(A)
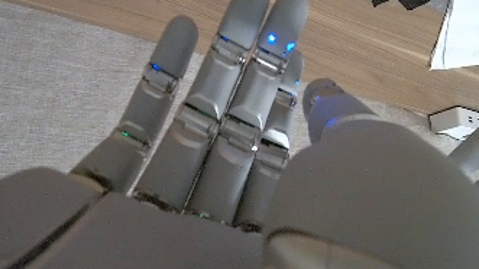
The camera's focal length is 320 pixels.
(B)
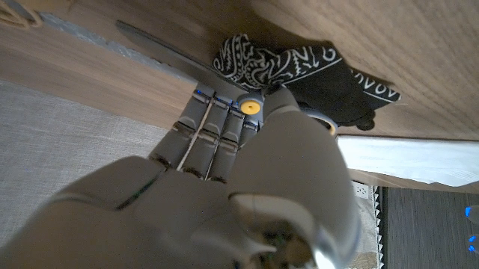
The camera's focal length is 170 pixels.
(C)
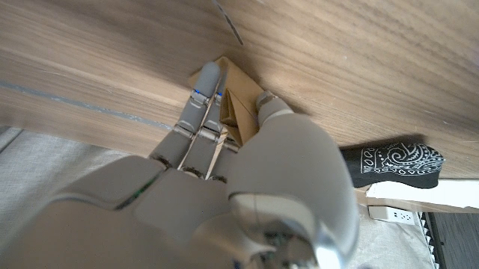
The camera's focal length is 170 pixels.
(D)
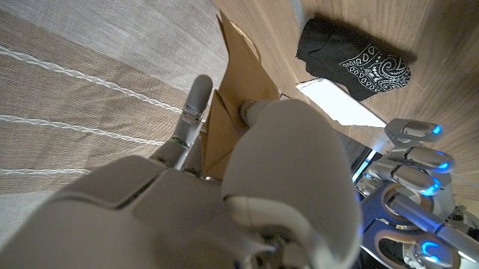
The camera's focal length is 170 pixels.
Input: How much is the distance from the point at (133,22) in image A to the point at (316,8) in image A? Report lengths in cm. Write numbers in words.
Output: Twenty-six centimetres.
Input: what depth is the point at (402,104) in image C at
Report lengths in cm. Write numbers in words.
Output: Fifteen centimetres.
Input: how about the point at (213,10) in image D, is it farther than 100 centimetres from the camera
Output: No.
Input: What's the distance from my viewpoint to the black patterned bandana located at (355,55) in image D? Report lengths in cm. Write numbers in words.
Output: Twenty-four centimetres.
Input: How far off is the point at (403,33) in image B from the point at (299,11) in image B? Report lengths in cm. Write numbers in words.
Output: Four centimetres.
